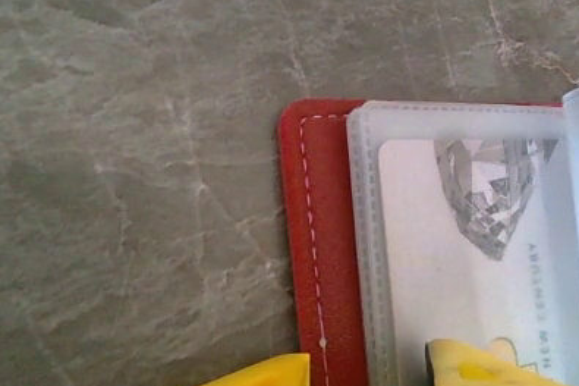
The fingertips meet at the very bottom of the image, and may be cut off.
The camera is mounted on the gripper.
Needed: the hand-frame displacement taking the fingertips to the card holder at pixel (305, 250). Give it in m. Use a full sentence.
To bring the fingertips to the card holder at pixel (305, 250), the gripper must move 0.012 metres to the left, 0.018 metres up and 0.010 metres forward.
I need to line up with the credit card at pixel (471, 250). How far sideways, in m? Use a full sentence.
Seen from the wrist camera, the credit card at pixel (471, 250) is offset from the fingertips by 0.017 metres to the right.
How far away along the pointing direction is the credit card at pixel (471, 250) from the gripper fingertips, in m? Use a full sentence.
Looking down the gripper's axis, the fingertips are behind the credit card at pixel (471, 250) by 0.017 metres.
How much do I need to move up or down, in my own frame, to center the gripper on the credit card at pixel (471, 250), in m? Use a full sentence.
Seen from the wrist camera, the credit card at pixel (471, 250) sits off the gripper axis vertically, at 0.013 metres up.
